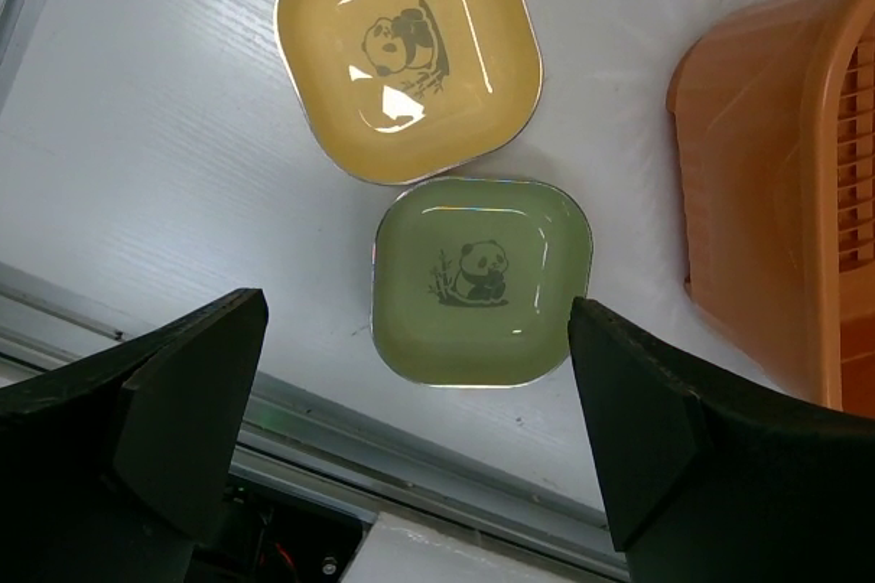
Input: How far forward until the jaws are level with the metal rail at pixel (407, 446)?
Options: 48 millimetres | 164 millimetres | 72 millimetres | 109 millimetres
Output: 72 millimetres
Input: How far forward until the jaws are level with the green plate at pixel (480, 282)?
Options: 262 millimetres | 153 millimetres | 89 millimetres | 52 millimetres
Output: 153 millimetres
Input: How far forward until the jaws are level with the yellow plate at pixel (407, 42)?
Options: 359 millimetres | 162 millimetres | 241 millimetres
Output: 241 millimetres
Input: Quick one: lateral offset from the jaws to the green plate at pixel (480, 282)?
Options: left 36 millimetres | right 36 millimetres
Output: right 36 millimetres
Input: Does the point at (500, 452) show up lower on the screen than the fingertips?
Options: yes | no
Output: yes
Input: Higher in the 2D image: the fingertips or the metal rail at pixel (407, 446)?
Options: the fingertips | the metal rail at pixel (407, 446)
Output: the fingertips
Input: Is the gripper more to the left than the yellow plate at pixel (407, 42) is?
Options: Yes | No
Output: No
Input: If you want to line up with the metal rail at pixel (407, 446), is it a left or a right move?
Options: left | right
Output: left
